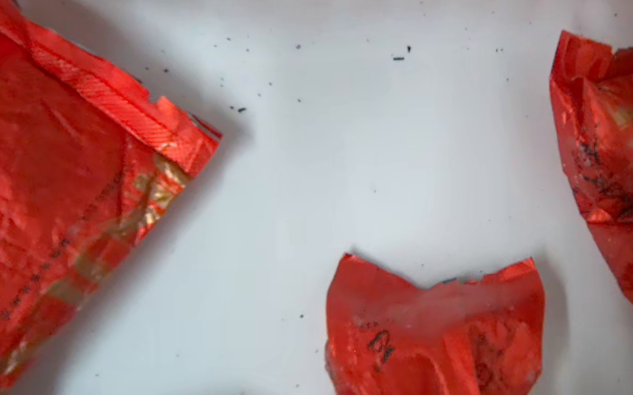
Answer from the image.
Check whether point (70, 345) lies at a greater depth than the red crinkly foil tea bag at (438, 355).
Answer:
Yep.
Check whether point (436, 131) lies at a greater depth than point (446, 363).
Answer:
Yep.
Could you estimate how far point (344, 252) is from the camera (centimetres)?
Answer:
14.1
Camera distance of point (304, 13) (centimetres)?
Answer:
14.1
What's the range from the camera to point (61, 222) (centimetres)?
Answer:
13.2
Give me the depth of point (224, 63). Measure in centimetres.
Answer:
14.5
